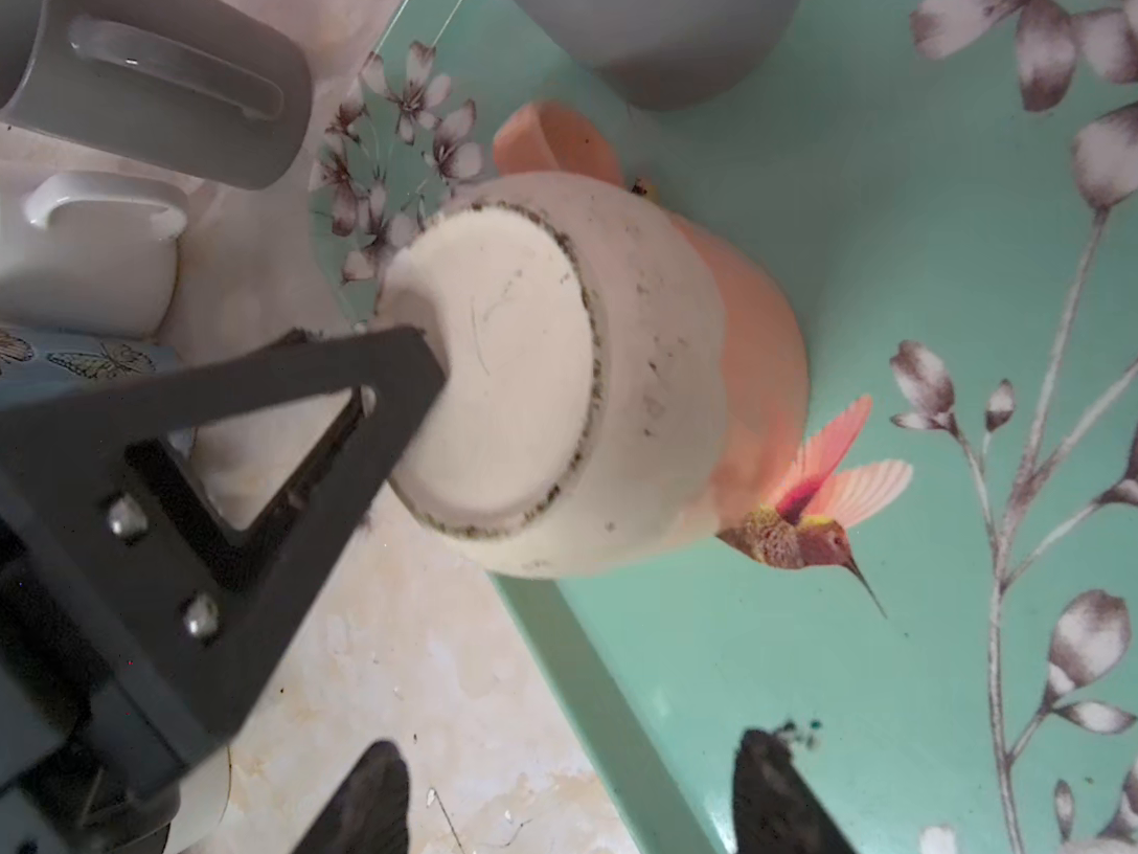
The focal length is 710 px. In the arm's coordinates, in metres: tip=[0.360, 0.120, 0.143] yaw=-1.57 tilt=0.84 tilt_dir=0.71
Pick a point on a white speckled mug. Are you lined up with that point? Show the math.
White speckled mug: pixel (617, 418)
Where the gripper would land if lowered straight down: (819, 616)
Offset right in the image: about -0.010 m
Offset up in the image: about 0.047 m
Image right, in the arm's axes = (cos(yaw), sin(yaw)) = (cos(-1.57), sin(-1.57)) = (0.001, -1.000)
Image up, in the arm's axes = (-sin(yaw), cos(yaw)) = (1.000, 0.001)
Move = offset right * image right + offset up * image up = -0.010 * (0.001, -1.000) + 0.047 * (1.000, 0.001) = (0.047, 0.010) m
Target = tip + move = (0.360, 0.120) + (0.047, 0.010) = (0.407, 0.130) m
Distance to move = sqrt(0.047^2 + 0.010^2) = 0.048 m
Lined up (within 0.02 m)? 0.048 >= 0.02, so no
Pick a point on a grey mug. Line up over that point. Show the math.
Grey mug: pixel (115, 60)
Where the gripper would land if lowered straight down: (819, 616)
Offset right in the image: about -0.216 m
Offset up in the image: about 0.179 m
Image right, in the arm's axes = (cos(yaw), sin(yaw)) = (cos(-1.57), sin(-1.57)) = (0.001, -1.000)
Image up, in the arm's axes = (-sin(yaw), cos(yaw)) = (1.000, 0.001)
Move = offset right * image right + offset up * image up = -0.216 * (0.001, -1.000) + 0.179 * (1.000, 0.001) = (0.179, 0.216) m
Target = tip + move = (0.360, 0.120) + (0.179, 0.216) = (0.539, 0.336) m
Distance to move = sqrt(0.179^2 + 0.216^2) = 0.281 m
Lined up already (within 0.02 m)? 0.281 >= 0.02, so no
